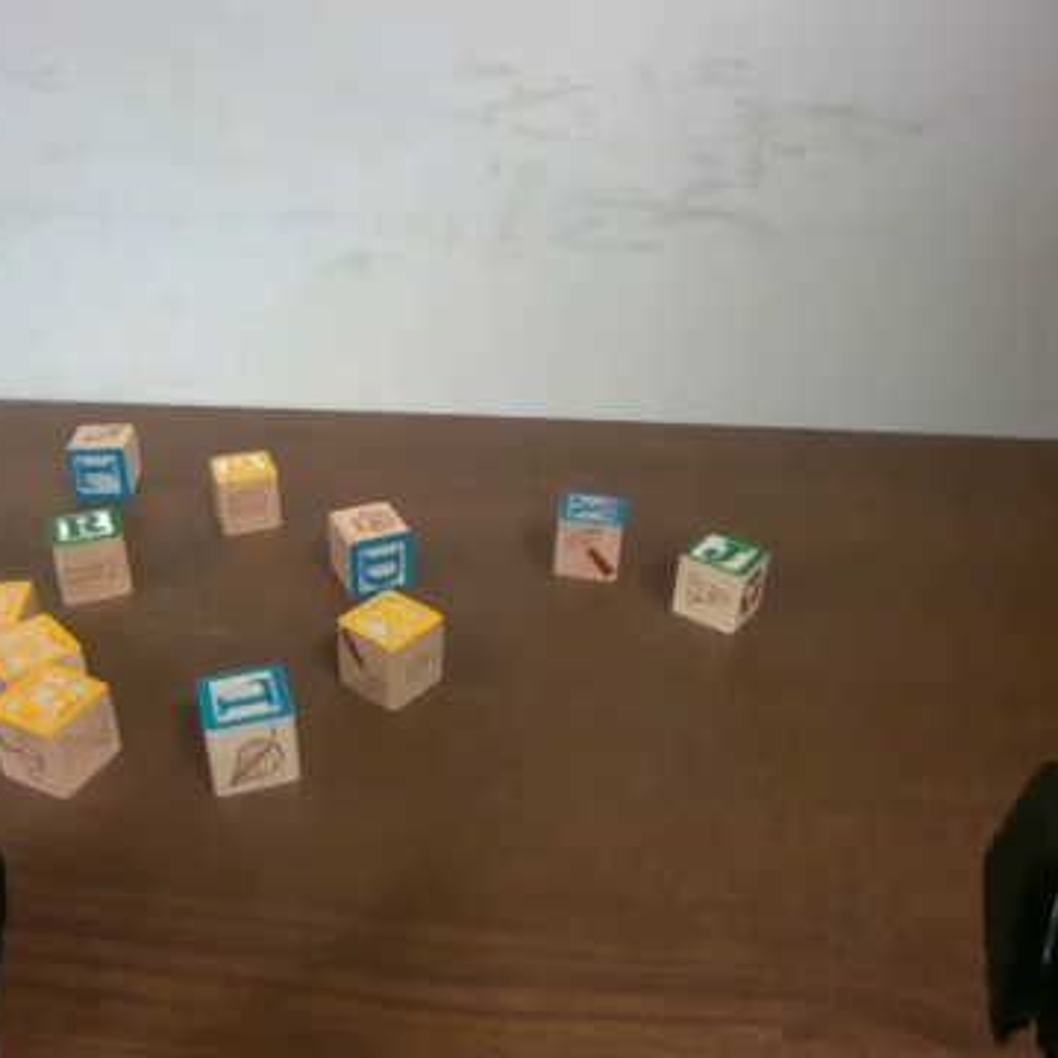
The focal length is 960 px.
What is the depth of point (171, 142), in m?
0.556
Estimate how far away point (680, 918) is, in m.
0.291
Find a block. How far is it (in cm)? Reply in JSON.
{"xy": [248, 703], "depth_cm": 32.8}
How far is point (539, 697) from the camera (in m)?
0.381
